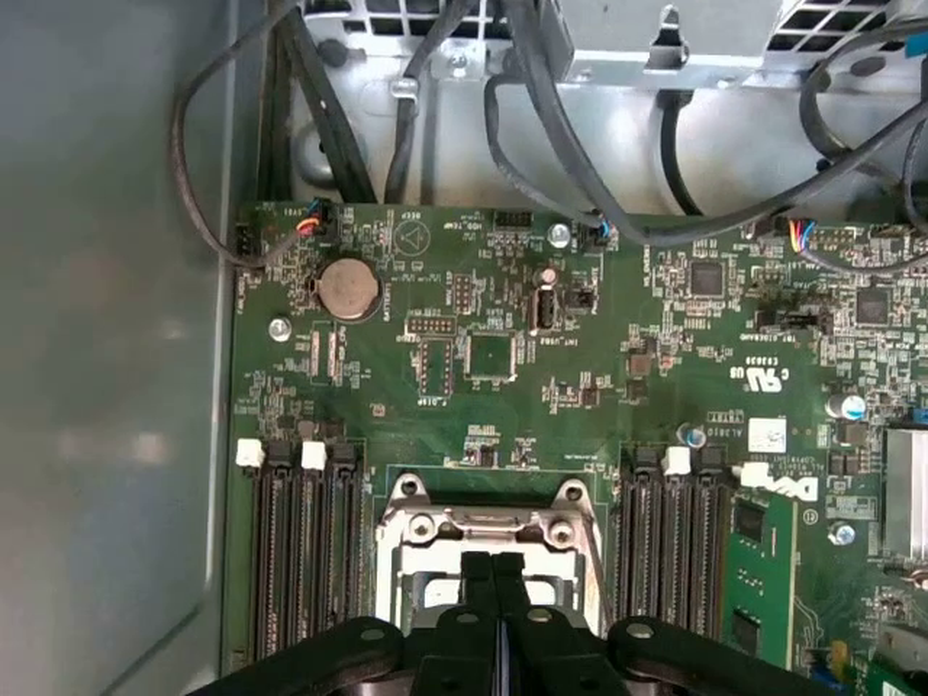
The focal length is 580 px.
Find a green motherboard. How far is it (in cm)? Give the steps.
Location: (500, 355)
Endpoints: (230, 434), (887, 458)
Size in the image = √((887 − 230)² + (458 − 434)²) = 657 px
True size ≈ 22.6 cm
Depth = focal length × true size / size in the image = 580 × 22.6 / 657 = 20.0 cm
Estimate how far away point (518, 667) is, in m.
0.102
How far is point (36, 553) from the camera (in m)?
0.112
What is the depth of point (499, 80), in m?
0.168
